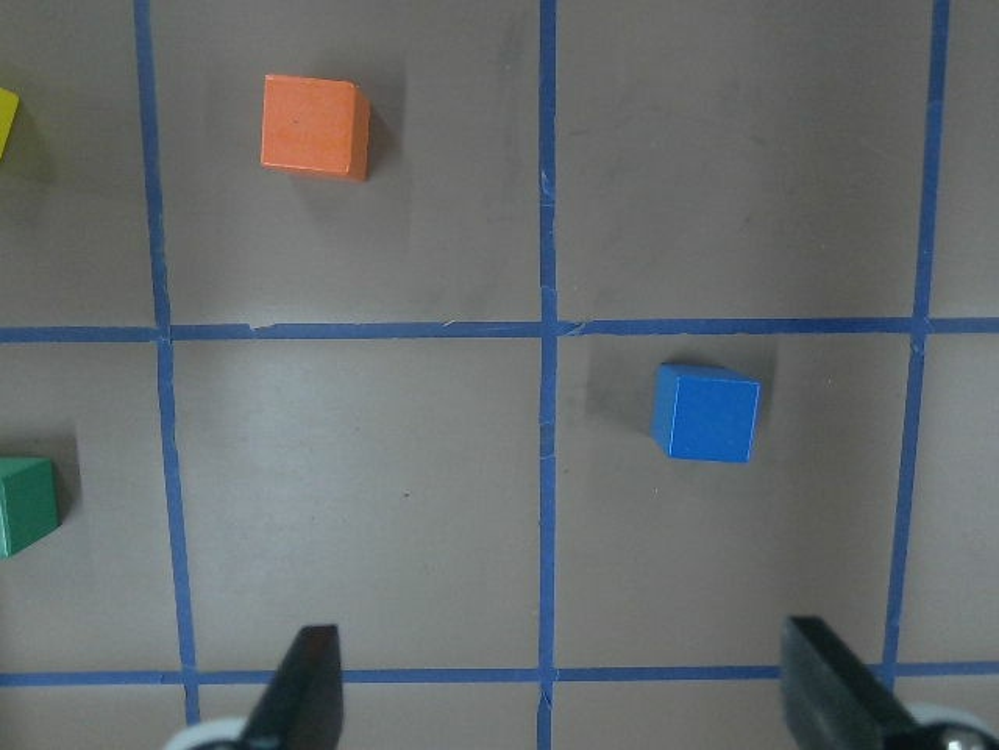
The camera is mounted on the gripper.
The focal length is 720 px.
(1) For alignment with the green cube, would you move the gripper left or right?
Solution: left
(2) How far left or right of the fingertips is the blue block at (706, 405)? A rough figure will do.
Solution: right by 11 cm
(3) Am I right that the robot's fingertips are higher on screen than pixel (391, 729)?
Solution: yes
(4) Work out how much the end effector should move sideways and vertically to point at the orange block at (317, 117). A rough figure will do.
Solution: left by 11 cm; up by 18 cm
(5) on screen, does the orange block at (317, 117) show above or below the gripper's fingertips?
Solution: above
